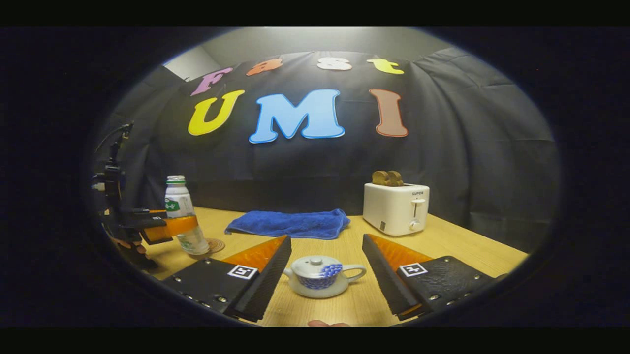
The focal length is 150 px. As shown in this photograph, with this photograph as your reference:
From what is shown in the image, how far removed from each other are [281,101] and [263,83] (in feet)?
0.67

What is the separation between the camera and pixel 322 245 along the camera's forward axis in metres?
0.35

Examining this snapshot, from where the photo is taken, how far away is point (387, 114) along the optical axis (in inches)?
20.13

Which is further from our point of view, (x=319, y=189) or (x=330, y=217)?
(x=319, y=189)

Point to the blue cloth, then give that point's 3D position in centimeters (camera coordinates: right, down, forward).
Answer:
(290, 223), at (-7.3, 11.8, 42.7)

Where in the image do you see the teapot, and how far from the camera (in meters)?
[320,281], 0.144 meters

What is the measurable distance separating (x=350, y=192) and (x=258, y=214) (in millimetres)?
351

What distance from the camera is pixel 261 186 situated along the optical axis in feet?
1.87

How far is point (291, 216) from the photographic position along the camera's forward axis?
1.535 ft

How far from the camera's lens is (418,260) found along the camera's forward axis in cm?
7.6

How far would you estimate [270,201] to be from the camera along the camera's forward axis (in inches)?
22.86

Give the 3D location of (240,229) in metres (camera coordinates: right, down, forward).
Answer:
(-0.219, 0.136, 0.378)

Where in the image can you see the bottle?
(181, 212)

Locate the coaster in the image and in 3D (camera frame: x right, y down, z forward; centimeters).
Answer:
(214, 244), at (-25.2, 15.9, 27.7)

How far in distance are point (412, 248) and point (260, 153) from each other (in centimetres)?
61.3

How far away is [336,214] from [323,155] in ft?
0.82

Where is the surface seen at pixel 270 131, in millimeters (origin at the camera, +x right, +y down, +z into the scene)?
(-175, -255, 525)

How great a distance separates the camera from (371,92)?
49.8cm

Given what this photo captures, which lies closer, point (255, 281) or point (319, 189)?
point (255, 281)

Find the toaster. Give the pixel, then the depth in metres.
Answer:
(396, 207), 0.345 metres

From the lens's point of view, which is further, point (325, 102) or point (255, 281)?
point (325, 102)

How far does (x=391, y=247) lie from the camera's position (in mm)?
108
